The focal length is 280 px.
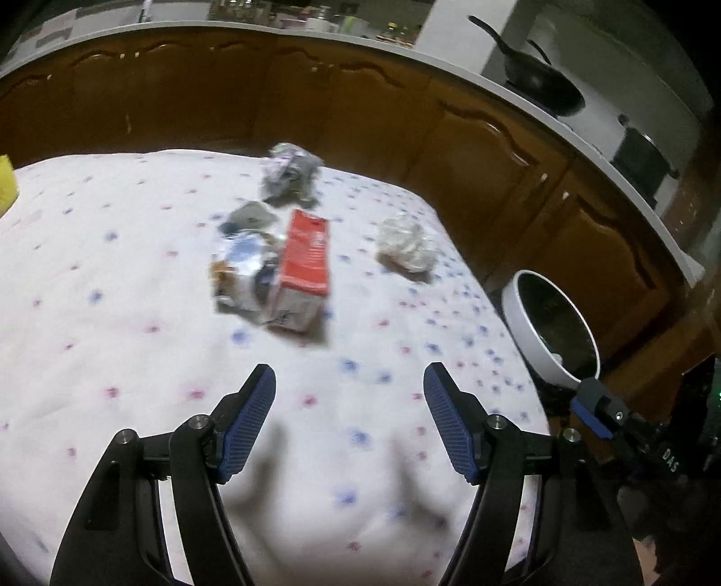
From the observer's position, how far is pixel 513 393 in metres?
0.223

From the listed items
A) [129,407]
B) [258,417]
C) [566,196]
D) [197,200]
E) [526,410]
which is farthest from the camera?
[566,196]

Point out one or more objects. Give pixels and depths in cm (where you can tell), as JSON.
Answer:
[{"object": "dotted white tablecloth", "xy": [134, 315], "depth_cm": 15.7}, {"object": "crumpled wrapper", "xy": [240, 266], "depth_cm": 17.3}, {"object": "crumpled foil ball", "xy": [288, 173], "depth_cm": 28.1}, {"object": "black pan", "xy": [540, 81]}, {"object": "white paper wad", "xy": [408, 243], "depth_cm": 26.8}, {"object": "white-rimmed trash bin", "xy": [547, 328], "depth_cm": 40.4}]

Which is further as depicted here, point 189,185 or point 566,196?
point 566,196

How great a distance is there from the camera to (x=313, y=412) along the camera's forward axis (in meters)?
0.162

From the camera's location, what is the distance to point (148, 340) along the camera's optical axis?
0.151 m

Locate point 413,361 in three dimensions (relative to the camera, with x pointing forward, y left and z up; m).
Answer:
(0.215, -0.053, -0.052)

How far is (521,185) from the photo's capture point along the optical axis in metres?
0.571

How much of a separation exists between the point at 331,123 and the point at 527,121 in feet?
2.318

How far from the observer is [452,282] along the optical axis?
306 millimetres

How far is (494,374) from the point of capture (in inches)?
9.21

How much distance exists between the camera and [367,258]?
0.285 m

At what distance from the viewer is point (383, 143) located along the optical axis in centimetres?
81.3

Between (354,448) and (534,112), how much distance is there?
2.492ft

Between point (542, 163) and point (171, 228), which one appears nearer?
point (171, 228)

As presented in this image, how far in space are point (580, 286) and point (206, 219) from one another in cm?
81.0

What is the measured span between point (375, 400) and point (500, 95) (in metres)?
0.751

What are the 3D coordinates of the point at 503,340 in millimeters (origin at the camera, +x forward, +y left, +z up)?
(268, -171, -48)
